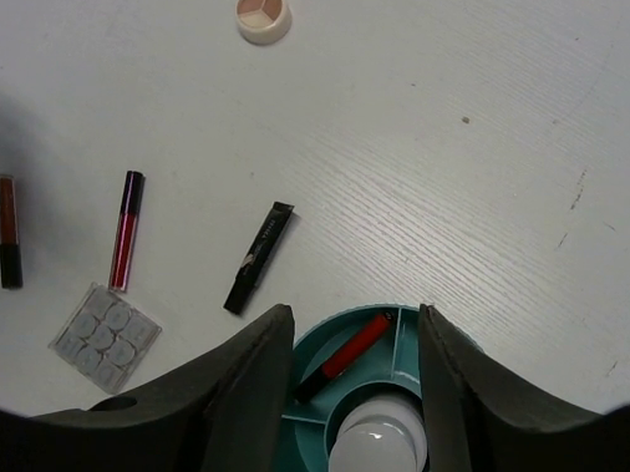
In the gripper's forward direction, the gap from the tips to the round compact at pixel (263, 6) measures 367 millimeters.
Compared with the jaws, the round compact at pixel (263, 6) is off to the left.
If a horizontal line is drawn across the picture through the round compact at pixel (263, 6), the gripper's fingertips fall below it.
